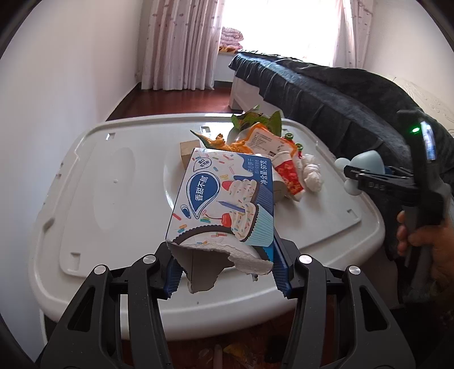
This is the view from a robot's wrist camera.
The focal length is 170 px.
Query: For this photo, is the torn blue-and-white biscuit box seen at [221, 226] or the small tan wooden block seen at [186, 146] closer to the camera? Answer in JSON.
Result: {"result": "torn blue-and-white biscuit box"}
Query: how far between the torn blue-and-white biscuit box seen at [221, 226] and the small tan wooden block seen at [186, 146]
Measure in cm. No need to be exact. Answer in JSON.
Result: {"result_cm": 22}
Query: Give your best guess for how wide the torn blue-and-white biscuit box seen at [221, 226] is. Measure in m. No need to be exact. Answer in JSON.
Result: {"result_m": 0.05}
